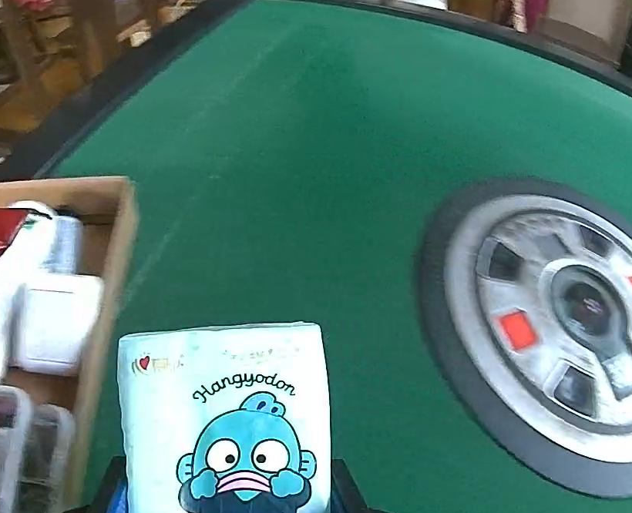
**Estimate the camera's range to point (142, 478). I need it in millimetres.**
91 mm

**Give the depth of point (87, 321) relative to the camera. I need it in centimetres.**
19.8 cm

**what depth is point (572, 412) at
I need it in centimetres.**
21.6 cm

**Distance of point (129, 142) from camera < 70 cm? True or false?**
true

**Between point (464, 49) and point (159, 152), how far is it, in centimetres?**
36.4 cm

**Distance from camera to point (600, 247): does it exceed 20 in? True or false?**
false

